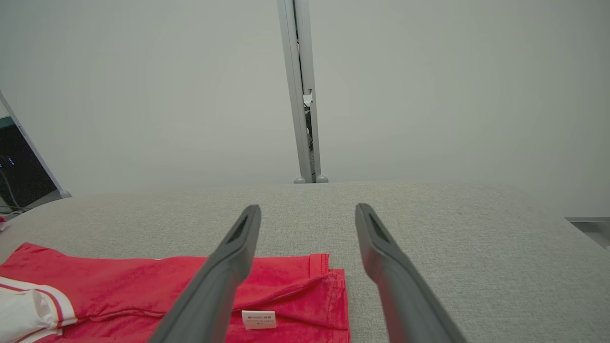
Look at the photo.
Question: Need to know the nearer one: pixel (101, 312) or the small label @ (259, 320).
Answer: the small label @ (259, 320)

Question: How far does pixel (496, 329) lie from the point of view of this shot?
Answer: roughly 7.6 inches

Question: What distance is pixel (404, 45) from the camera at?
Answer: roughly 22.1 inches

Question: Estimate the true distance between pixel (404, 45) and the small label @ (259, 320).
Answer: roughly 25.7 inches

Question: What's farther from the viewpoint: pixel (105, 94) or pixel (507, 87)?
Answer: pixel (105, 94)

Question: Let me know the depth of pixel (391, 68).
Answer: roughly 23.2 inches

